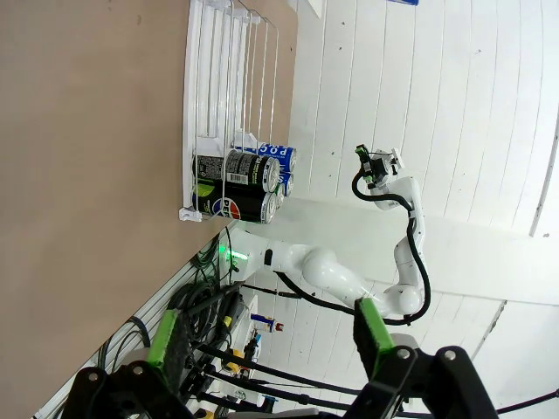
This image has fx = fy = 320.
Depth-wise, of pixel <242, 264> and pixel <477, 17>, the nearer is pixel <242, 264>.
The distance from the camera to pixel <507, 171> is 1.78 meters.
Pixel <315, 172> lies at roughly 2.12 meters from the camera.
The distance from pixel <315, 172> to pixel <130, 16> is 1.87 meters.
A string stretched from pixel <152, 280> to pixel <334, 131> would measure 1.76 meters.
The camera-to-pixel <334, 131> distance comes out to 2.00 meters.
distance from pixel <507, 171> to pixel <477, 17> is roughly 1.09 meters
